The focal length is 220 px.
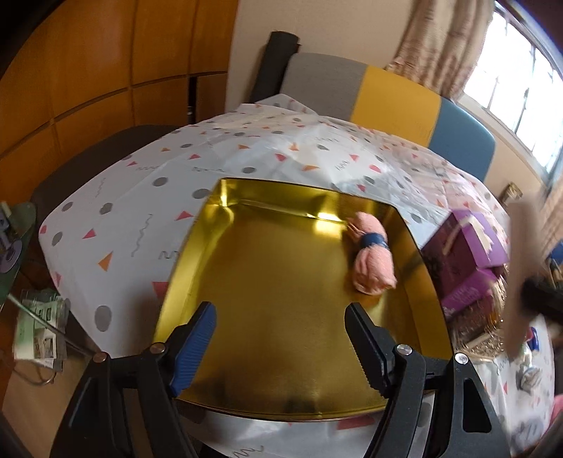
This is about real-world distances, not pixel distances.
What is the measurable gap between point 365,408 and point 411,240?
21.9cm

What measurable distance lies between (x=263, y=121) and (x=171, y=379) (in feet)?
2.640

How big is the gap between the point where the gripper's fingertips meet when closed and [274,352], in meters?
0.087

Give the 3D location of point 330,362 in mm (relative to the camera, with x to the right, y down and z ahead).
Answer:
(50, 114, 186)

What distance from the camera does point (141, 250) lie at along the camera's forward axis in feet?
0.807

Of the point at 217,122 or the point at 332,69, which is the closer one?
the point at 217,122

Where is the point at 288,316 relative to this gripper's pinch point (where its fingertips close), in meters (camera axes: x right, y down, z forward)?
(0.010, 0.038, 0.085)

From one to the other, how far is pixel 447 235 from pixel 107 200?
0.547 metres

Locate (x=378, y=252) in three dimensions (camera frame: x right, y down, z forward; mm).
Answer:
(120, 7, 241)

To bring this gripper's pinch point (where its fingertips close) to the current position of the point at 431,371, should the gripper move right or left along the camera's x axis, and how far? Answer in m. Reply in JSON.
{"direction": "right", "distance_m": 0.061}

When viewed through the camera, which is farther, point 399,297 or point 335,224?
point 335,224

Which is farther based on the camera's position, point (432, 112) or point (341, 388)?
point (432, 112)

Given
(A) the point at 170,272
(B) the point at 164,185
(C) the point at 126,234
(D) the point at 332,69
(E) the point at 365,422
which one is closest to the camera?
(E) the point at 365,422

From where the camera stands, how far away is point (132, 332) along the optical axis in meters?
0.173

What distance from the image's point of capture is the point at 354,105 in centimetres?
78.3

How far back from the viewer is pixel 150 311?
19.4cm

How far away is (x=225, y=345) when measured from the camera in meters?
0.186

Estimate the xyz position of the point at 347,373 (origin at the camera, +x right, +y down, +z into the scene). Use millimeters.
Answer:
(67, 126, 179)

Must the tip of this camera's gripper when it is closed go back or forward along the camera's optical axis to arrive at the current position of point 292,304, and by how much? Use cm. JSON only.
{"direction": "forward", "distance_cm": 9.5}

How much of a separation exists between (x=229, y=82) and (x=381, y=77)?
100.3 centimetres

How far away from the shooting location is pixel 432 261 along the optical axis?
232mm

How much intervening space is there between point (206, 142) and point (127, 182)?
0.229 m

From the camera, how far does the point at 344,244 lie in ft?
0.988

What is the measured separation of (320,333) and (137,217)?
30.7 cm

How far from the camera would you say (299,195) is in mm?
313

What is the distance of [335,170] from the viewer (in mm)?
442

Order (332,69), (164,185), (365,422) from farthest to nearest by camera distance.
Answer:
(332,69)
(164,185)
(365,422)
